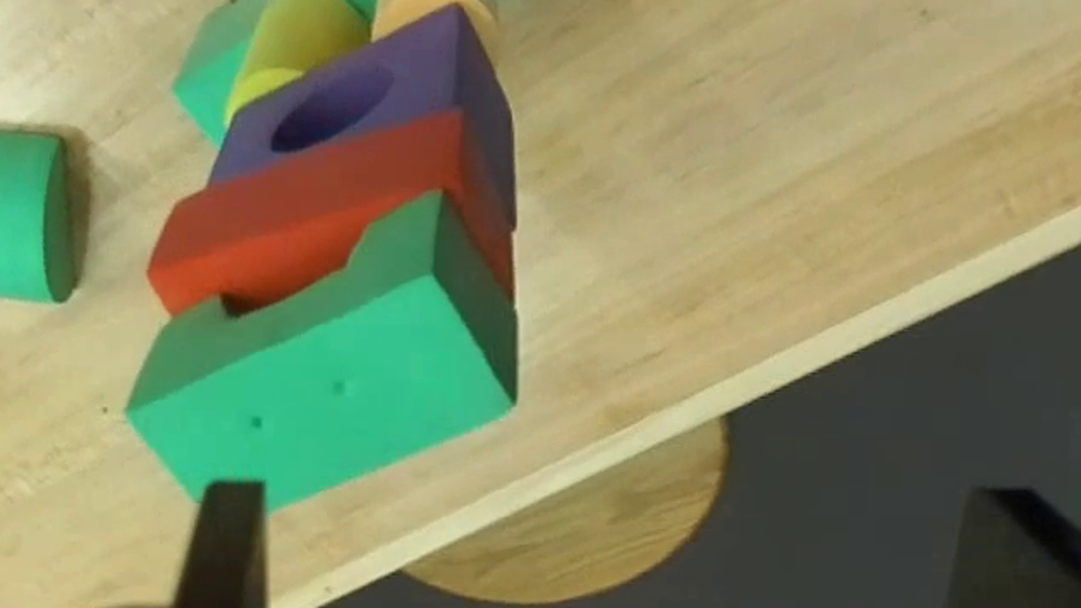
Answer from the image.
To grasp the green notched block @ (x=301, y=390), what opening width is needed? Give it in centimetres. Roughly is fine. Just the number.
4
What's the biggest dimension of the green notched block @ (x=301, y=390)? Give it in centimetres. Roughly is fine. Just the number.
8
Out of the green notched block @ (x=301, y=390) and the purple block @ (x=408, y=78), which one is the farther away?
purple block
